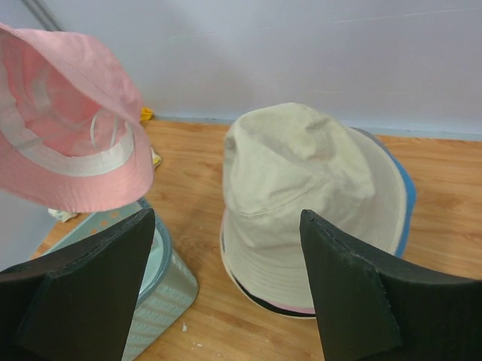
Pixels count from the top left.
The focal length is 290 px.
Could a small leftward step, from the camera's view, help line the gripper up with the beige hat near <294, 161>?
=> No
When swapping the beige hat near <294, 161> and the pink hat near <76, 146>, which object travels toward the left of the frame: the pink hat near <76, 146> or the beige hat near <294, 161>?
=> The beige hat
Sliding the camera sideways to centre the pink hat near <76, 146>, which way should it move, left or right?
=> Left
